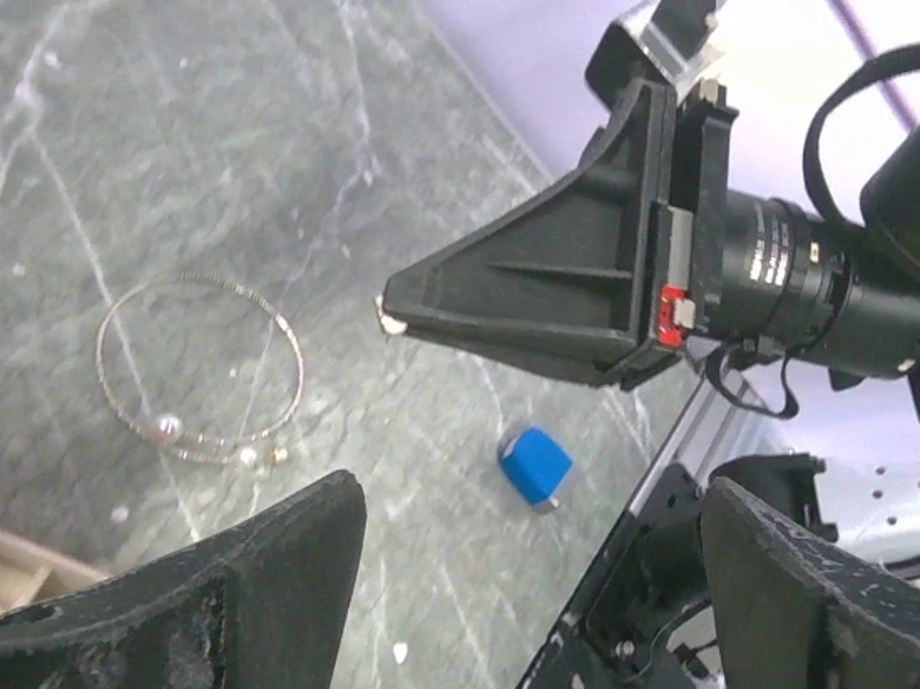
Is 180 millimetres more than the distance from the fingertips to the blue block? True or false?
false

